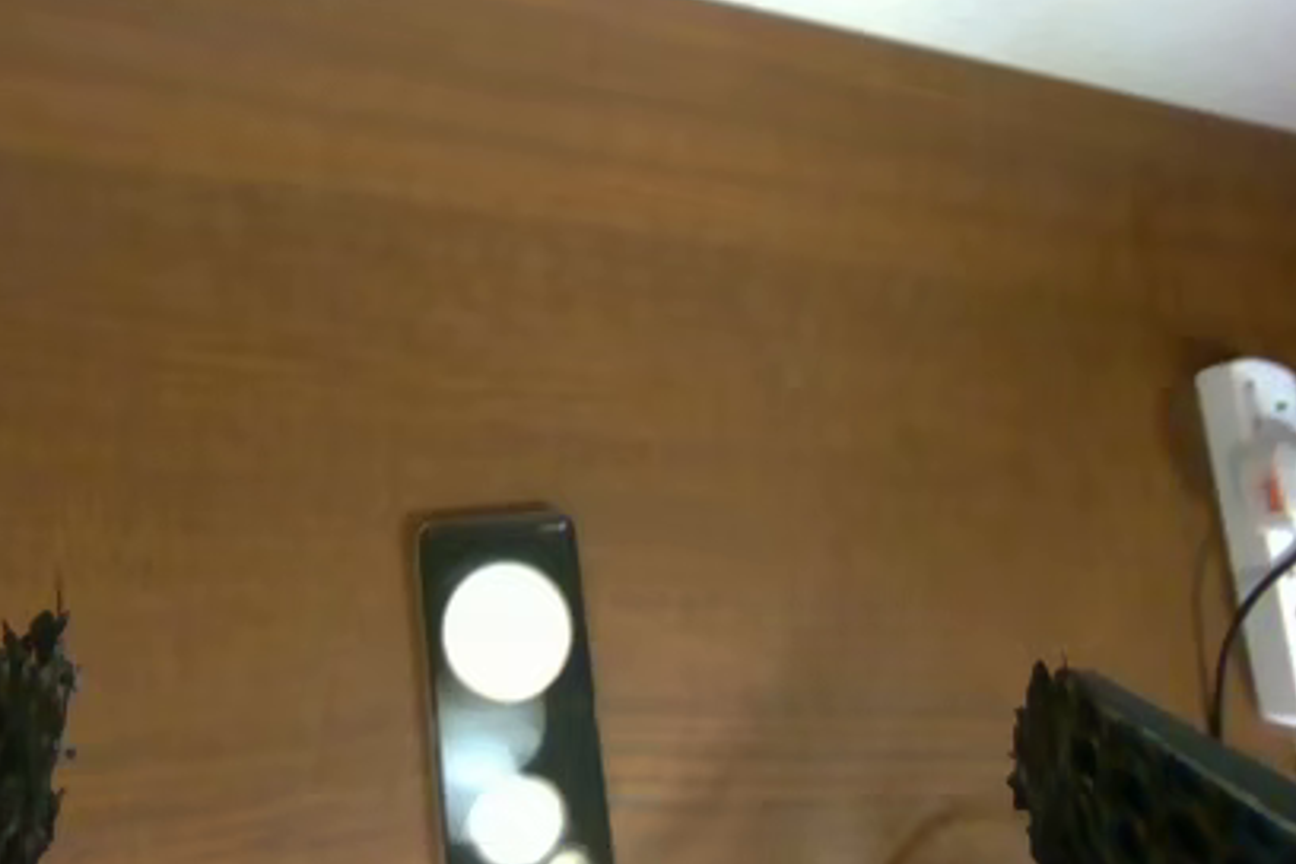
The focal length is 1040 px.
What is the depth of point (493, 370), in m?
0.475
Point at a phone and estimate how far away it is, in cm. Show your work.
Pixel: (528, 859)
Opposite edges: (433, 725), (595, 711)
Size in the image = sqrt((595 - 433)^2 + (725 - 711)^2) = 163 px
Physical size: about 6.9 cm
Depth = focal length * physical size / size in the image = 1040 * 6.9 / 163 = 44.0 cm
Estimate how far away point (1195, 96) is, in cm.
70.1
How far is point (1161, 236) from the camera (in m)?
0.664
